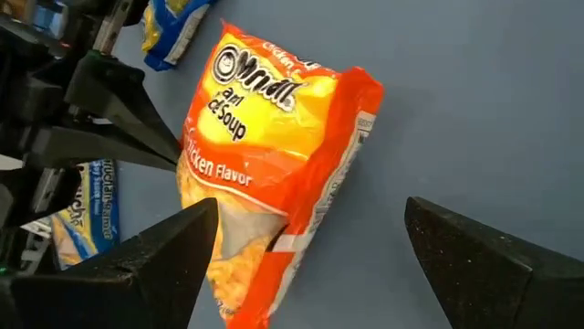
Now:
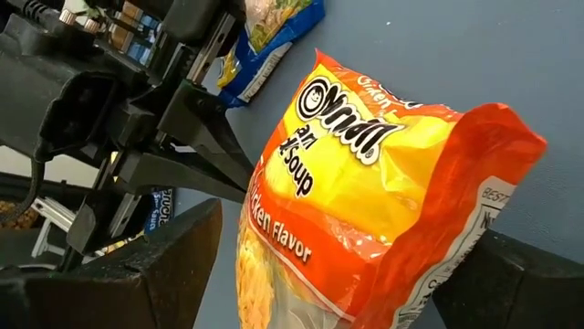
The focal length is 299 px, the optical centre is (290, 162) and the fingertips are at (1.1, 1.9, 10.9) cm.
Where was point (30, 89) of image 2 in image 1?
out of view
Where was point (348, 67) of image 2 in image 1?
[252, 34]
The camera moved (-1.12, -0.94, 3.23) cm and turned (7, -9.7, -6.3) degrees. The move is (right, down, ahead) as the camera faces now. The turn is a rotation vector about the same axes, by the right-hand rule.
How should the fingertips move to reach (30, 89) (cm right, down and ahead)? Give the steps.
In image 1: out of view, so can't triangulate
Estimated depth ≈ 12.7 cm
Right of the camera ≈ -11.2 cm
Down from the camera ≈ -3.2 cm
From the fingertips = (right, down, depth) - fingertips = (-11.2, -3.2, 12.7) - (1.1, 1.9, 10.9) = (-12.3, -5.1, 1.8) cm
If I closed now, would that point be between the fingertips? no
